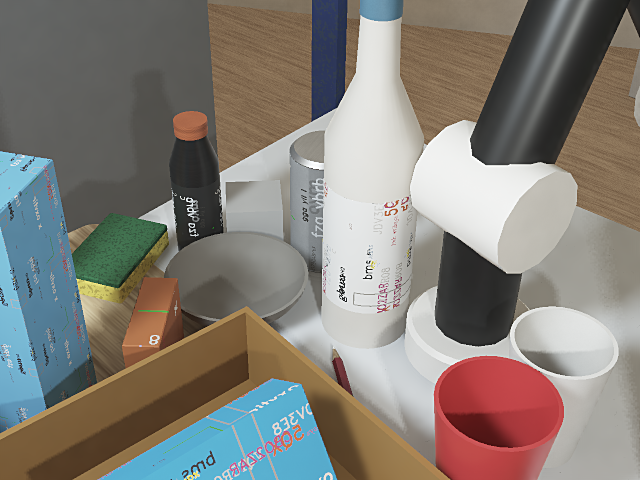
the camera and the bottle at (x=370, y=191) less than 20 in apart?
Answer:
No.
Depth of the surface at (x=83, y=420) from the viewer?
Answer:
24 in.
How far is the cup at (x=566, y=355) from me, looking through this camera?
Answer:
25 in.
